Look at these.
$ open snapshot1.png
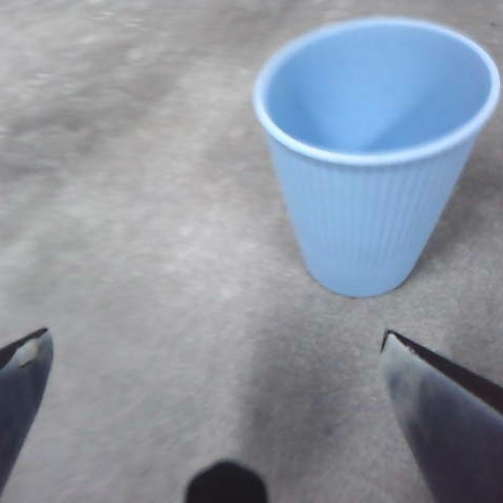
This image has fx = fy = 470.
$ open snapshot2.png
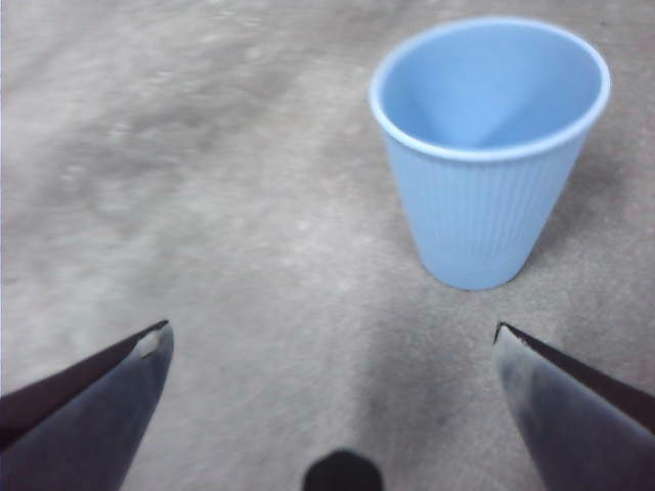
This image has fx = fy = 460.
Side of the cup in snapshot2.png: right.
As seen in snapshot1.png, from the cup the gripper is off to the left.
